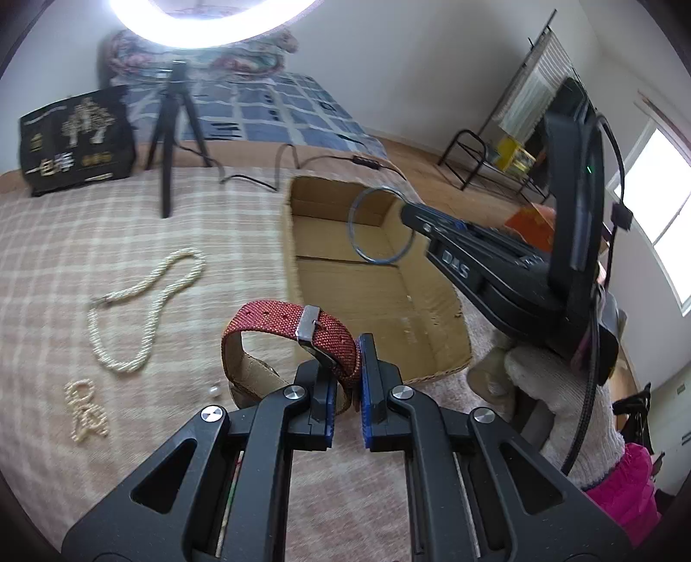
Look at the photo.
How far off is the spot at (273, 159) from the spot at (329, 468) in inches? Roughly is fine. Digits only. 18
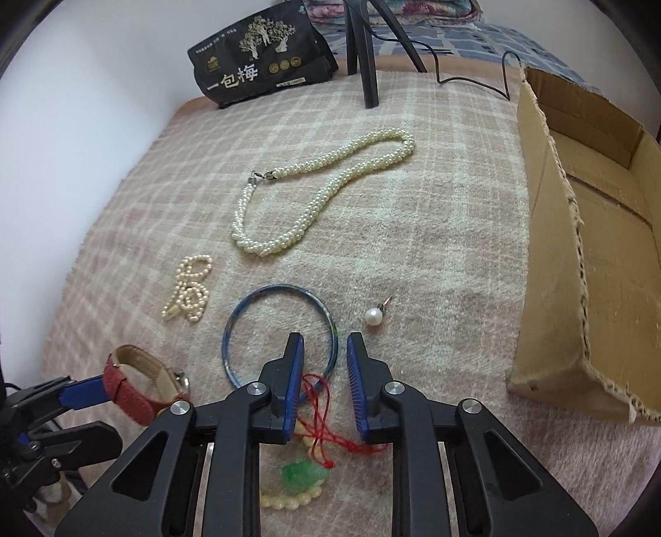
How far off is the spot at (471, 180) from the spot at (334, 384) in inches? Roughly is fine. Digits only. 6
